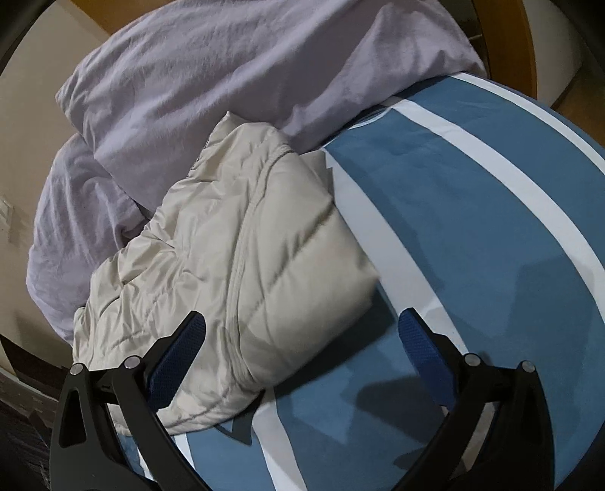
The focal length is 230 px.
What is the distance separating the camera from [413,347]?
8.7 cm

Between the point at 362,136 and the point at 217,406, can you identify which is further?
the point at 362,136

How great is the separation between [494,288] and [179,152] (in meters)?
0.317

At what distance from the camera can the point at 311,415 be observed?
0.413 ft

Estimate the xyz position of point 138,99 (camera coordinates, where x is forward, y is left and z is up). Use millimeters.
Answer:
(188, 198, 178)

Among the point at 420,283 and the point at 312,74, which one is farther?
the point at 312,74

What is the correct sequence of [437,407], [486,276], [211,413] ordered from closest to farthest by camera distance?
[437,407], [486,276], [211,413]

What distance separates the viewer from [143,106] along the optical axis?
0.192 m

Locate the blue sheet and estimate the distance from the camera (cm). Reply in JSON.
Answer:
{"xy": [472, 227], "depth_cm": 13.1}

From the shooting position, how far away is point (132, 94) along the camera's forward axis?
181 mm

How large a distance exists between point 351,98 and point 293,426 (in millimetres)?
319

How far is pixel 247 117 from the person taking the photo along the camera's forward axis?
0.221 metres

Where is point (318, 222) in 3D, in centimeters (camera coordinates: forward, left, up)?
(11.9, -0.9, 1.2)

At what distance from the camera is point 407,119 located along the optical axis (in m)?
0.216

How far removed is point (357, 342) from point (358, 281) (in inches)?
2.29

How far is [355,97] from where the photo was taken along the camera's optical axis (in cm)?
22.6

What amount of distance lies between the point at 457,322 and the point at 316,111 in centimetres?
24.4

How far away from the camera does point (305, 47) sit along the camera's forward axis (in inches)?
7.21
